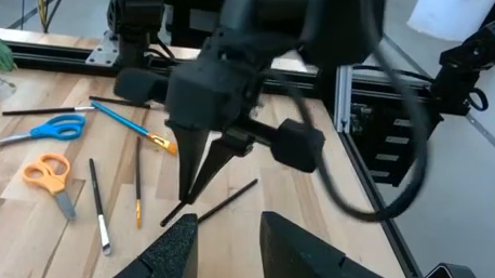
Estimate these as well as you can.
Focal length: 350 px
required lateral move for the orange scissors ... Left
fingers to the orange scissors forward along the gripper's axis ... 28.8 centimetres
